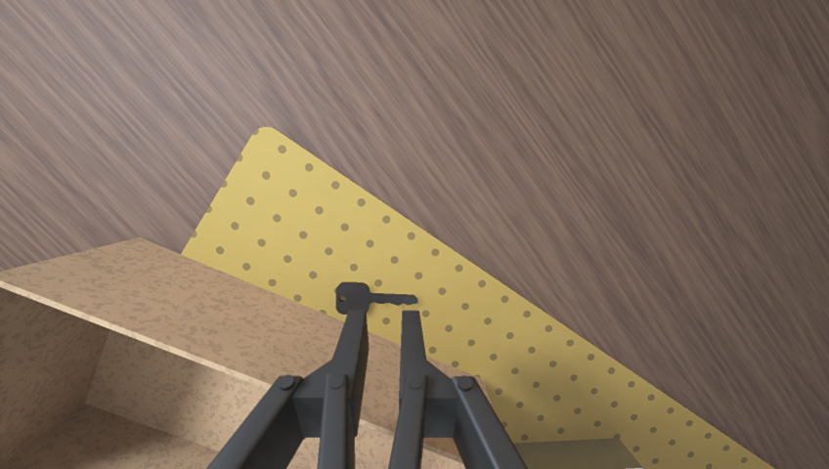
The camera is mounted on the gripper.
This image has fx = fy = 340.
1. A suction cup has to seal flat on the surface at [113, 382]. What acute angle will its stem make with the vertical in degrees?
0°
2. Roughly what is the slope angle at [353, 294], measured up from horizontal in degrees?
0°
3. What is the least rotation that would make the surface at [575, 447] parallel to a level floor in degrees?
90°
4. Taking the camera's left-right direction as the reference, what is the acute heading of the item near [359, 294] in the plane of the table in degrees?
3°
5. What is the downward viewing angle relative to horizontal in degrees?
80°
